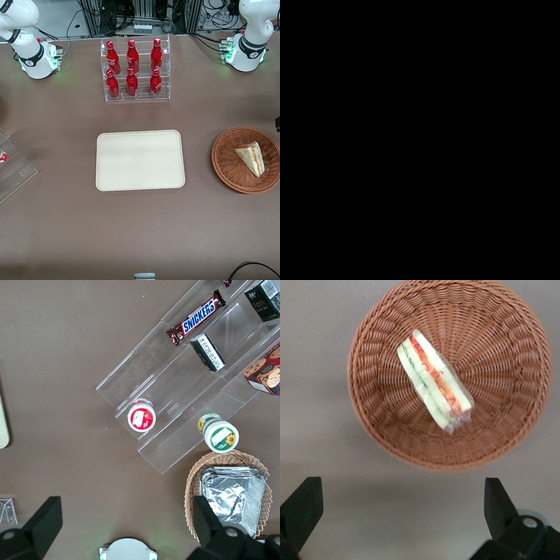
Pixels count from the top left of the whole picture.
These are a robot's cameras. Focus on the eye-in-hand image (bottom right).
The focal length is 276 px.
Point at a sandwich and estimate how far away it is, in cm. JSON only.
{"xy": [433, 381], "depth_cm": 35.5}
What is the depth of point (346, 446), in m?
0.48
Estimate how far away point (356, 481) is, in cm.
50.0
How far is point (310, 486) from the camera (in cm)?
13.3
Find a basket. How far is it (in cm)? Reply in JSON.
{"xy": [375, 396], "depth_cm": 43.4}
